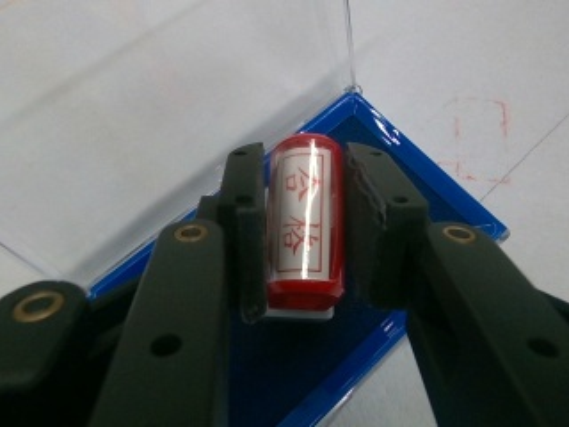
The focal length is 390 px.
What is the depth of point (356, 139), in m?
0.158
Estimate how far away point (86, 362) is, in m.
0.063
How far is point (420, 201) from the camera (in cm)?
8.2
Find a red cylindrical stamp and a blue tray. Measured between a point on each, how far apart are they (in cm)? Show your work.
Red cylindrical stamp: at (306, 221), depth ≈ 10.2 cm
Blue tray: at (434, 191), depth ≈ 14.9 cm
Gap in the image plane ≈ 5.4 cm
Depth gap = 14.9 - 10.2 = 4.7 cm
Total distance = √(gap in the image plane² + depth gap²) = √(5.4² + 4.7²) = 7.2 cm
